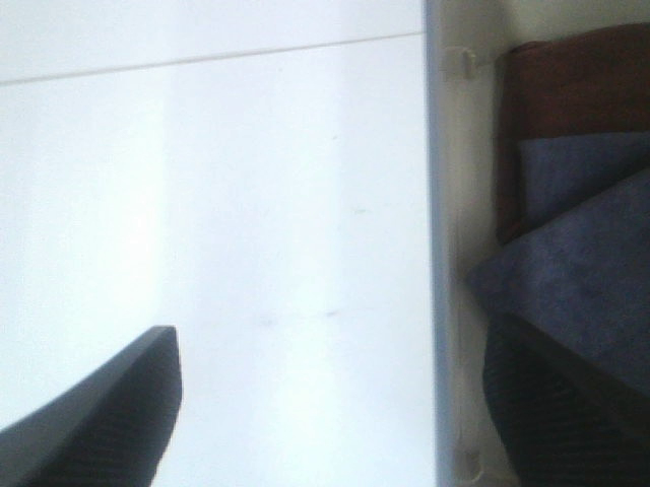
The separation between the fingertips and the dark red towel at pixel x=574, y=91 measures 330 millimetres.
